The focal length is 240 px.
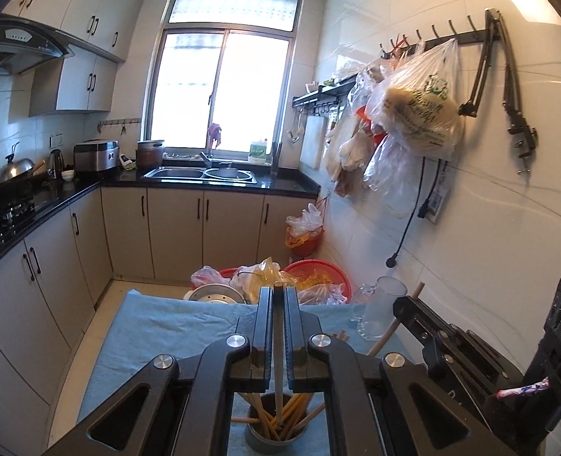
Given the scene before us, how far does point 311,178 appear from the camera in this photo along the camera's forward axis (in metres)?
1.623

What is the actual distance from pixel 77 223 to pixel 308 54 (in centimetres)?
204.7

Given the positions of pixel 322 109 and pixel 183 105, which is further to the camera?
pixel 183 105

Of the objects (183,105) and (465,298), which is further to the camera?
(183,105)

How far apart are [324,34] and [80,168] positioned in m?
2.032

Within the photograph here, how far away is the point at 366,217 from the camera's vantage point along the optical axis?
3.088 ft

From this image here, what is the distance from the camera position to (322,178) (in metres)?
1.441

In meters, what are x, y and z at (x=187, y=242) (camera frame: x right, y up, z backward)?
(-0.603, -0.089, -1.453)

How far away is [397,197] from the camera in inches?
26.28

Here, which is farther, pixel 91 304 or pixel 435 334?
pixel 91 304

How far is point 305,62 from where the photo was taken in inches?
63.02

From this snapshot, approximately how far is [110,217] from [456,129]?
1.775 meters

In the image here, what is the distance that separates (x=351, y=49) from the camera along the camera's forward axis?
1.040 m

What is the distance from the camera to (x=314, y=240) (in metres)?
1.360

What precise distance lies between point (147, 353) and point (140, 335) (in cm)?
5.2

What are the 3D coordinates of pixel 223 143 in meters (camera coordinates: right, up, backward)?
(-0.473, 0.702, -1.851)

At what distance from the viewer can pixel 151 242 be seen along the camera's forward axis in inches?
55.33

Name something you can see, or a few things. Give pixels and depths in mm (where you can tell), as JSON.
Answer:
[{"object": "holder", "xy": [276, 436], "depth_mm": 222}, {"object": "blue table cloth", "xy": [153, 333], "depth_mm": 418}, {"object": "single wooden chopstick", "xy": [278, 357]}]
